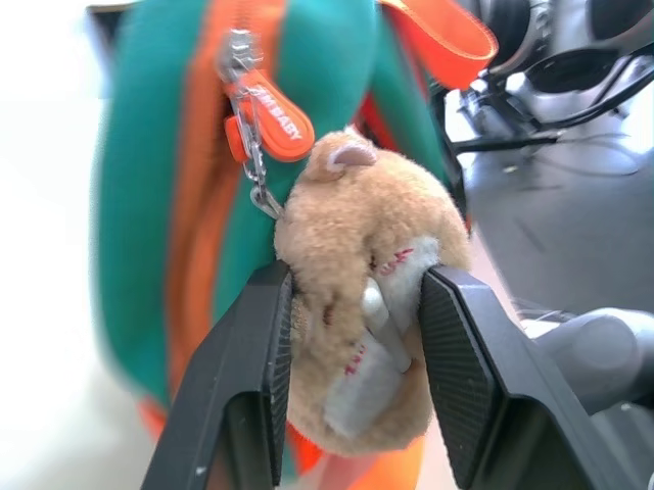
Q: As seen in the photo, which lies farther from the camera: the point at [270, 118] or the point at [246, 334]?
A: The point at [270, 118], I'd say.
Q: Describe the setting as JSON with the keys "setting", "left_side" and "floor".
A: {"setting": "indoors", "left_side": "bright white surface", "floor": "grey"}
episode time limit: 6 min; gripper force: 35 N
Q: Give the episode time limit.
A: 6 min
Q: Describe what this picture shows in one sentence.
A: A dark two-jaw gripper holds a small tan plush toy that hangs by a metal clasp from the zipper of a green and orange bag, with a grey floor and some dark equipment behind.
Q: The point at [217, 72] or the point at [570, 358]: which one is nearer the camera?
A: That's the point at [217, 72].
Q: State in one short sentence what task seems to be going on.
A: The gripper seems to be grasping or pulling the plush toy attached to the bag's zipper.
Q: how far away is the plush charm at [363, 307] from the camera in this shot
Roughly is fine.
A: Approximately 4 inches.
